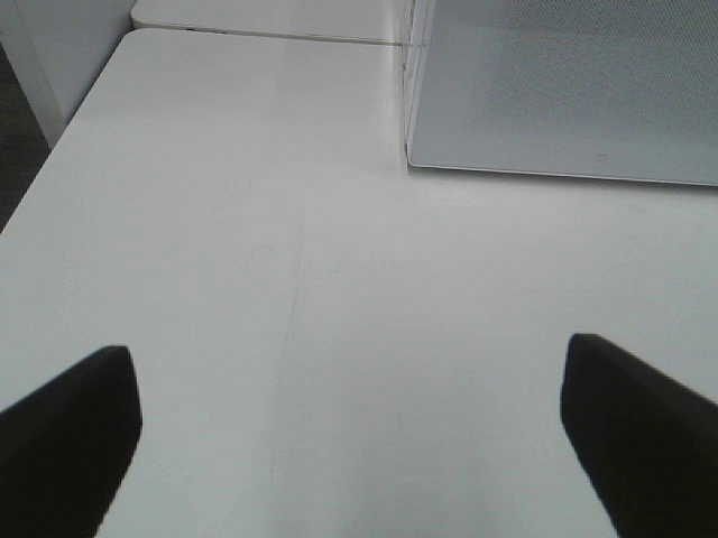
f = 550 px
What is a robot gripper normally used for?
Grasping and holding objects
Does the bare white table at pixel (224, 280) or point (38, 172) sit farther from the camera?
point (38, 172)
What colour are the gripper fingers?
The gripper fingers are black.
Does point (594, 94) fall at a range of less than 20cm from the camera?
nope
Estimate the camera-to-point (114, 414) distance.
10.9cm
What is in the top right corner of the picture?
It is a grey panel with a perforated or mesh-like surface.
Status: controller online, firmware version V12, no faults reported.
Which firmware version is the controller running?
V12
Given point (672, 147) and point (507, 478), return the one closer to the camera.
point (507, 478)
